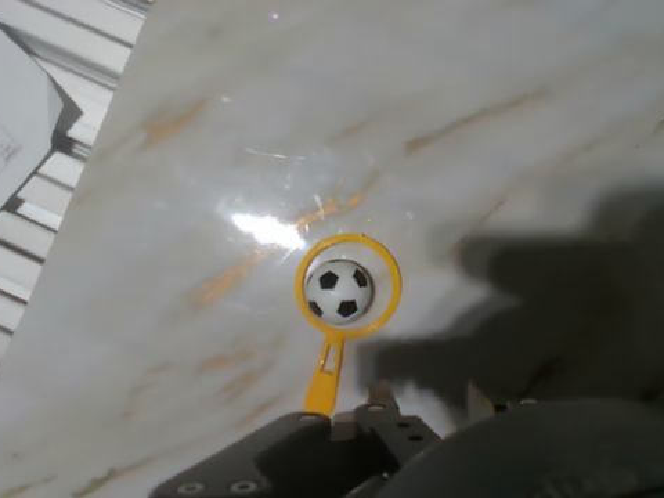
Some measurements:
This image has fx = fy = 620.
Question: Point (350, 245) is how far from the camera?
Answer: 357 millimeters

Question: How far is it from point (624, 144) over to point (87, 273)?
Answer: 313 millimeters

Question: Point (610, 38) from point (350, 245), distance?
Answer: 184 millimeters

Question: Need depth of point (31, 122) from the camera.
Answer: 361 millimeters

